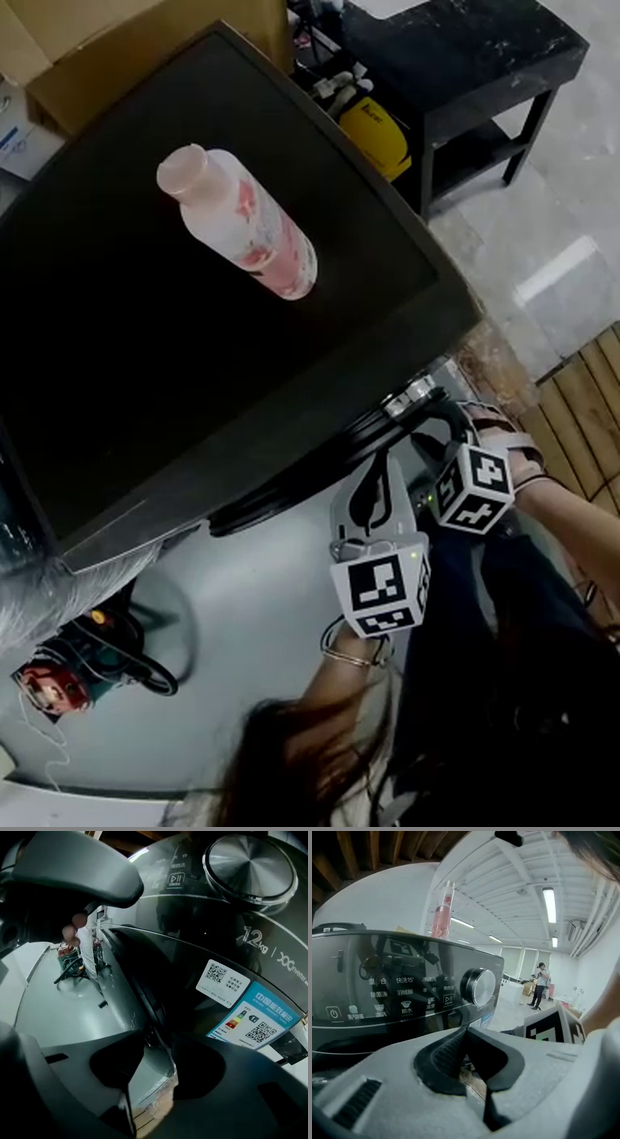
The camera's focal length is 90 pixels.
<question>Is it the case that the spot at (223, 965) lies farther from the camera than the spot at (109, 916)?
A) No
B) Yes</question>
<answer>A</answer>
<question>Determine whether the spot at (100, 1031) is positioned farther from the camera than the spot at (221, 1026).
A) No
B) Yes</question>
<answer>B</answer>
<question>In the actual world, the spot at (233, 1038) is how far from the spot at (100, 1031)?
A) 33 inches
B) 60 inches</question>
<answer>A</answer>
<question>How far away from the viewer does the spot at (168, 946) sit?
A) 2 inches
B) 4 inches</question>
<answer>B</answer>
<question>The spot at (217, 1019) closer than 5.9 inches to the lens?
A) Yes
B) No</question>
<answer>A</answer>
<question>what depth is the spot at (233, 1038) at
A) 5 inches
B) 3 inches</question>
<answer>B</answer>
